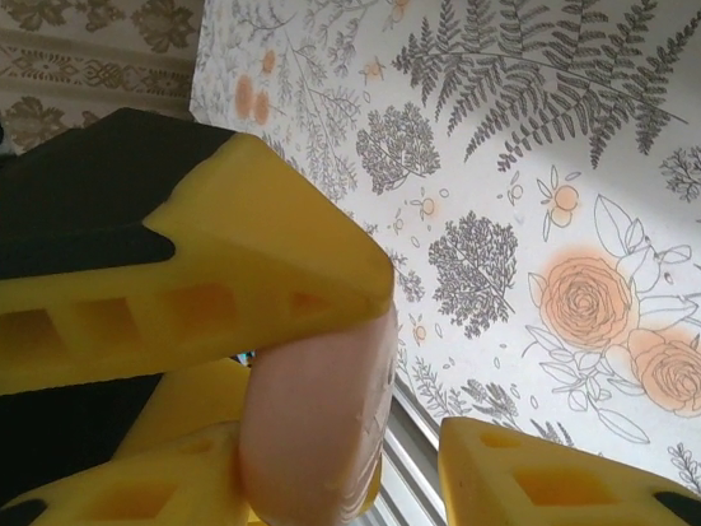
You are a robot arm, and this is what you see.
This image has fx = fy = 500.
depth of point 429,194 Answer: 27.4 cm
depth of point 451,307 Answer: 26.7 cm
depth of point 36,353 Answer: 7.1 cm
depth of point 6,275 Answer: 6.2 cm
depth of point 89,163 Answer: 8.0 cm
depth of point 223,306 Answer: 7.4 cm
